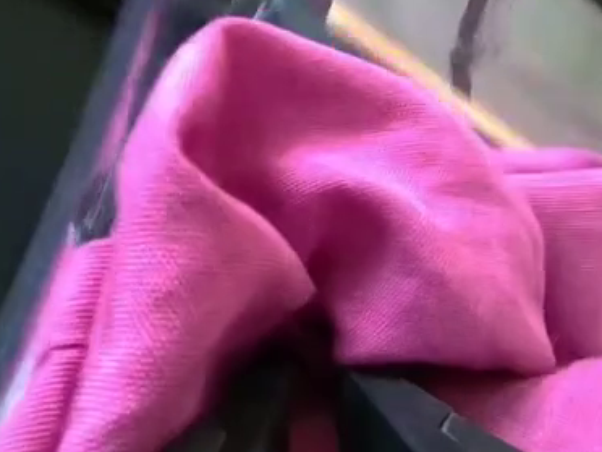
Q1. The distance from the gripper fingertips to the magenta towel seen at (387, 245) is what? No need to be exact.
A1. It measures 3 cm.

